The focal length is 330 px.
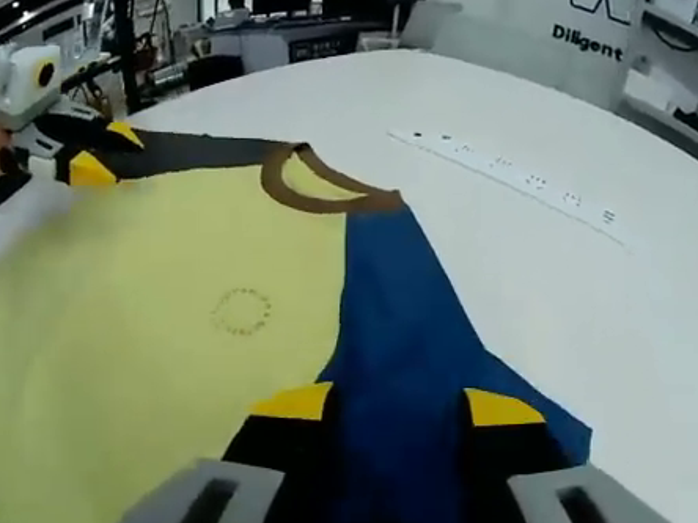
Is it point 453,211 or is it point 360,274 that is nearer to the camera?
point 360,274

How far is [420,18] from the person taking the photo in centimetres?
183.1

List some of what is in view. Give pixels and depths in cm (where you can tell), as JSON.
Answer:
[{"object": "power strip", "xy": [514, 176], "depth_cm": 29.4}, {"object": "blue sleeve", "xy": [412, 318], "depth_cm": 17.2}, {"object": "brown collar", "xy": [318, 184], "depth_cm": 27.2}, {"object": "white table", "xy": [687, 318]}]

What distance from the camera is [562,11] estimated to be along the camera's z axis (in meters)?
1.44

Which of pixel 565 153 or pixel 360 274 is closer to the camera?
pixel 360 274

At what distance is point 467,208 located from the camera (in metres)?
0.25

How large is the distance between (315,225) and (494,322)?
135 mm

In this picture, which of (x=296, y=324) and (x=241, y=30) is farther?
(x=241, y=30)

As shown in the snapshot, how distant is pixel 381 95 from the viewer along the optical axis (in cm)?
47.6

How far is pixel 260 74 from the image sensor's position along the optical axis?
613mm

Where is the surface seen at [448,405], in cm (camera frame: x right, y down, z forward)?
(4.2, 6.5, 13.2)

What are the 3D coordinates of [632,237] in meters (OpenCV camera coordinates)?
(0.259, -0.017, 0.224)

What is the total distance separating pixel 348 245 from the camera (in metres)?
0.21

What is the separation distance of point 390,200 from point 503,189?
113 millimetres

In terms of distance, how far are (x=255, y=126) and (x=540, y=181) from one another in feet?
1.11

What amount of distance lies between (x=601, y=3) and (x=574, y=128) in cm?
208.5

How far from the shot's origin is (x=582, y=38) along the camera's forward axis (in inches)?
57.50

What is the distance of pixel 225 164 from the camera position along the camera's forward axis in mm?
304
